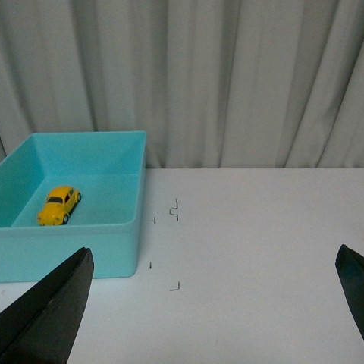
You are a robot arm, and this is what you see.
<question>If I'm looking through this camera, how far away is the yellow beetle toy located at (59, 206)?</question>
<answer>Approximately 19.2 inches.</answer>
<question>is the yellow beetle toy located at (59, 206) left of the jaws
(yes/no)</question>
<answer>Yes.</answer>
